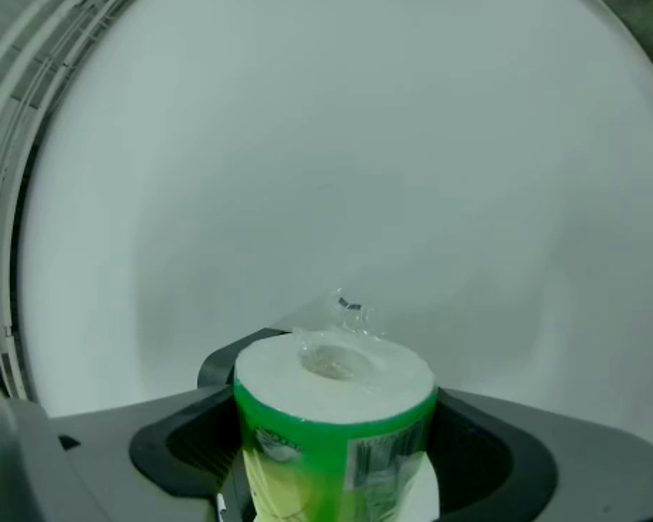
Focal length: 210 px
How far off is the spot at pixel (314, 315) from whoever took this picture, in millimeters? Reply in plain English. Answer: The camera is separated from the spot at pixel (314, 315) by 183 mm.
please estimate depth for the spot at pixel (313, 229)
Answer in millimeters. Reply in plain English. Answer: The depth of the spot at pixel (313, 229) is 188 mm.
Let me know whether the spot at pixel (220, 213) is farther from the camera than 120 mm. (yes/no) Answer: yes
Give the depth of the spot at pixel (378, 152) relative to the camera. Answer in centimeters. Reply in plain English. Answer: The spot at pixel (378, 152) appears at a camera distance of 18.0 cm.
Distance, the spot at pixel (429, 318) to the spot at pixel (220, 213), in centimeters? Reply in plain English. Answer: The distance separating the spot at pixel (429, 318) and the spot at pixel (220, 213) is roughly 22.2 cm.
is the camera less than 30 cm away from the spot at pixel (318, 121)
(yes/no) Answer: yes
